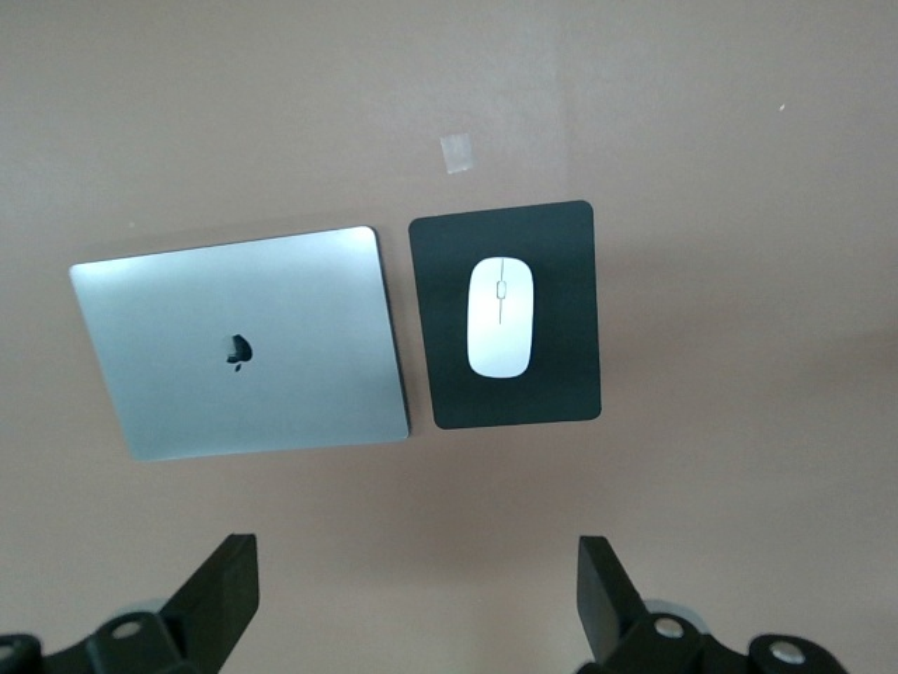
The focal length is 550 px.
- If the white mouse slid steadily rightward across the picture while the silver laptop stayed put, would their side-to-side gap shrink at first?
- No.
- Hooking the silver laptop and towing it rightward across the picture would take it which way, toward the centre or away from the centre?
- Toward the centre.
